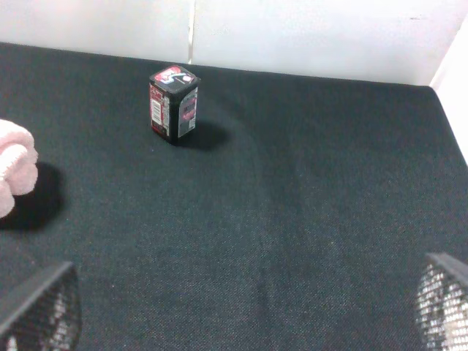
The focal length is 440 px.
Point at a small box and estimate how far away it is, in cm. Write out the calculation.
Position in the image: (173, 102)
Edge pixels: (169, 141), (175, 65)
Span in the image = sqrt((175 - 169)^2 + (141 - 65)^2) = 76 px
True span ≈ 8.8 cm
Distance from the camera = focal length * true span / span in the image = 440 * 8.8 / 76 = 50.9 cm
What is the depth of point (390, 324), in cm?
41.4
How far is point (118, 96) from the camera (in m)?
0.58
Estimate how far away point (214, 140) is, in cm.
54.9
